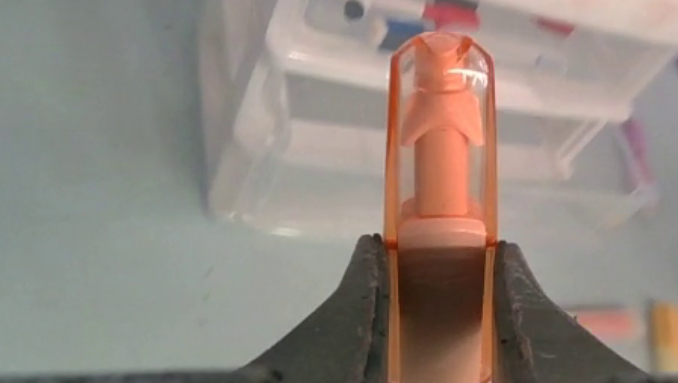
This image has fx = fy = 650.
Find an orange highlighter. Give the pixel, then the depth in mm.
column 439, row 138, 128 mm
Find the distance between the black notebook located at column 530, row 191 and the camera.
Can't see any black notebook
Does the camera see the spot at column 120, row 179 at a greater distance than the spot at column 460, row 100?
Yes
